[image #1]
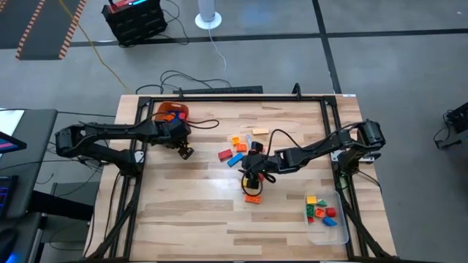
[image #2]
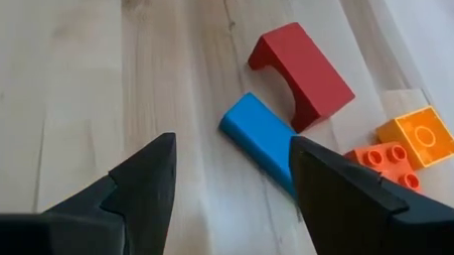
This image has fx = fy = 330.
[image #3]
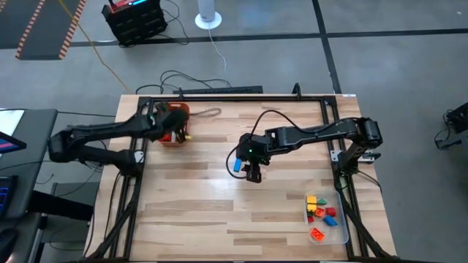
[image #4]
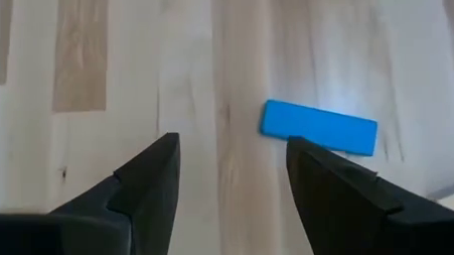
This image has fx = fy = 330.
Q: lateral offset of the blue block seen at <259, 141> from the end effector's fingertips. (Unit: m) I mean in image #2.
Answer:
0.020 metres to the right
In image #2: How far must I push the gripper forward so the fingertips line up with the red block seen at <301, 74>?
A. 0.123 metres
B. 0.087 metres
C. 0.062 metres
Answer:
B.
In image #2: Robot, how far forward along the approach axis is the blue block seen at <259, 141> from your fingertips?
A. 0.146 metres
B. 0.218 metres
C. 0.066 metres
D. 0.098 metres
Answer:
C.
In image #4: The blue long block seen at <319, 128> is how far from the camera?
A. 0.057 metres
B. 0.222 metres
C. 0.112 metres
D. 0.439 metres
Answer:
B.
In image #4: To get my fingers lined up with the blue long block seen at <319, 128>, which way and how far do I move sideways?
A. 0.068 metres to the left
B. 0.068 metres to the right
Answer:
B.
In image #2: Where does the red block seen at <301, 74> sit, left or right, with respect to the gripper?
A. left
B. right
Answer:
B.
